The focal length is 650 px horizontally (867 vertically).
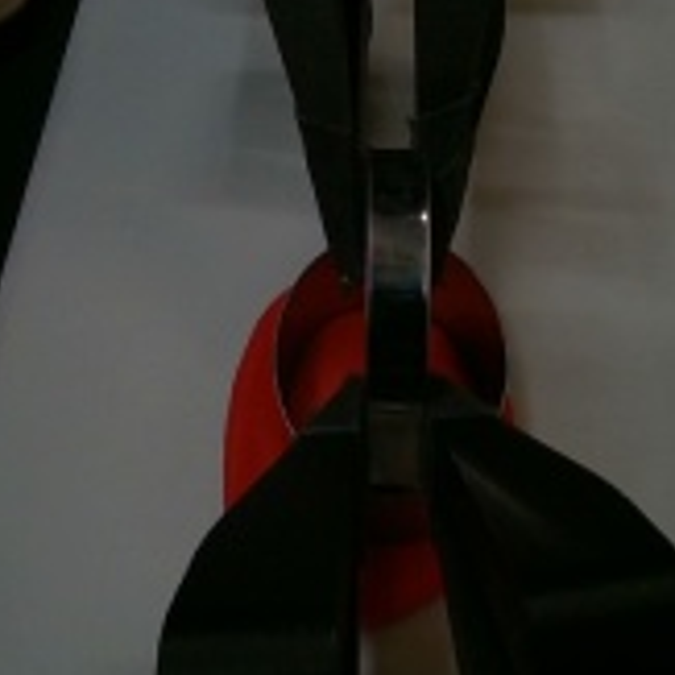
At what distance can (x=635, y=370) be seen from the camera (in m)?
0.17

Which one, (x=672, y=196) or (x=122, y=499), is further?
(x=672, y=196)

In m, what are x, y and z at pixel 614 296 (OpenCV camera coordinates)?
(0.080, -0.009, 0.182)

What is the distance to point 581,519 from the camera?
0.09 meters

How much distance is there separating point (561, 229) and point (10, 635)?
0.541ft

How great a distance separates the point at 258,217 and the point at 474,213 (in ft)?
0.21

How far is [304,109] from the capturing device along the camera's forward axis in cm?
14.2

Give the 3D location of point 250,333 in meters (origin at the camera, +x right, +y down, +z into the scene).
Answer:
(-0.023, -0.001, 0.172)

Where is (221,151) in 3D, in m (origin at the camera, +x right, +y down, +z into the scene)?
(-0.035, -0.043, 0.200)

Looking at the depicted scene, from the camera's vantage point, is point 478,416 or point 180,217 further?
point 180,217

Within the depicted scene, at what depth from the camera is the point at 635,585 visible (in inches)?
2.87

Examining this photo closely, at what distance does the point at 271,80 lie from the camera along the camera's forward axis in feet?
0.69

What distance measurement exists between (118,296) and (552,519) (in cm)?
13.4

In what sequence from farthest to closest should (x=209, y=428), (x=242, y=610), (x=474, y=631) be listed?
(x=209, y=428) > (x=474, y=631) > (x=242, y=610)

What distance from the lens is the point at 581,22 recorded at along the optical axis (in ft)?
0.72

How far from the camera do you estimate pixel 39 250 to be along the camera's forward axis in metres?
0.19

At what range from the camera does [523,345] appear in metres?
0.18

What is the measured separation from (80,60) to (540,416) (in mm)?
167

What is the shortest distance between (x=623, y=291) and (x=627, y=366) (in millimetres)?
18

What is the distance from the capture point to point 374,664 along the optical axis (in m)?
0.15

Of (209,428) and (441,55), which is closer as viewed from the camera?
(441,55)

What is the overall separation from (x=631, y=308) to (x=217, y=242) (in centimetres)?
12.0

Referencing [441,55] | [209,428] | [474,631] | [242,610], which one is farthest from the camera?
[209,428]
